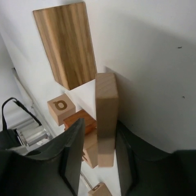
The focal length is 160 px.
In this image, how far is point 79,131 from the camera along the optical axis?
118 mm

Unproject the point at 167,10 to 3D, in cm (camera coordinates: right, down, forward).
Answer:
(3.0, -3.8, 6.9)

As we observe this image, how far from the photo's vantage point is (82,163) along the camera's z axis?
0.364m

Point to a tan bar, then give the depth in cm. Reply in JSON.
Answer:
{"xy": [106, 98], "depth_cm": 10.2}

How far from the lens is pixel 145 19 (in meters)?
0.079

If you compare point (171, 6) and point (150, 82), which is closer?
point (171, 6)

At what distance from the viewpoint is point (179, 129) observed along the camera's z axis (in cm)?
9.1

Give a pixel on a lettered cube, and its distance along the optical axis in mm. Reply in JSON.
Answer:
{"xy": [61, 108], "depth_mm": 225}

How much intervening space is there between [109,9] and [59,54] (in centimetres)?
4.5

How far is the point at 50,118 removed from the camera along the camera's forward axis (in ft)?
1.442

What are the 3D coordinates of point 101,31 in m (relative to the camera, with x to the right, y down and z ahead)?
(0.003, -0.046, 0.111)

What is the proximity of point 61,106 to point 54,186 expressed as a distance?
0.170 m

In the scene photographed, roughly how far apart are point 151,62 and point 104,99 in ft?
0.117

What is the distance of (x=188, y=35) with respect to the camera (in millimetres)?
66

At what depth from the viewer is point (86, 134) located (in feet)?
0.613

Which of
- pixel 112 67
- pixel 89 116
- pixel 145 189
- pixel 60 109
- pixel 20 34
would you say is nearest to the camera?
pixel 145 189

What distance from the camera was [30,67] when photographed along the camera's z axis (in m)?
0.370

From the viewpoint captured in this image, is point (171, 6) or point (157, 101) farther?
point (157, 101)

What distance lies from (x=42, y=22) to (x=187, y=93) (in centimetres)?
10.2
